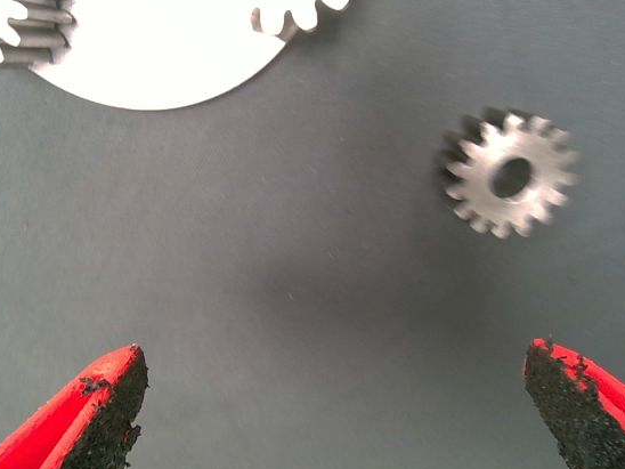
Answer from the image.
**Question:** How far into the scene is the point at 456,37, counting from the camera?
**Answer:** 0.153 m.

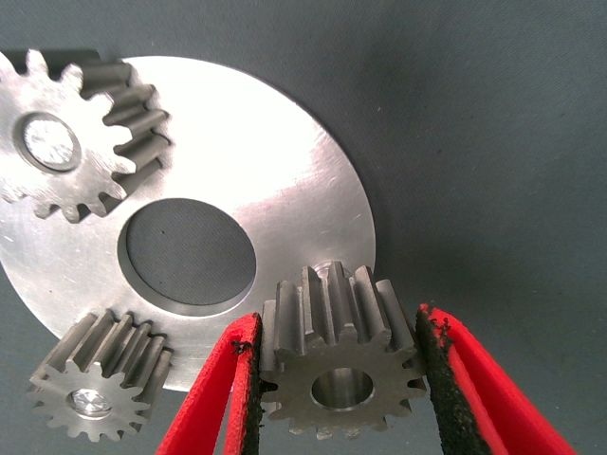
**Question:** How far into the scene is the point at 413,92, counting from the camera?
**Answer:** 0.115 m.

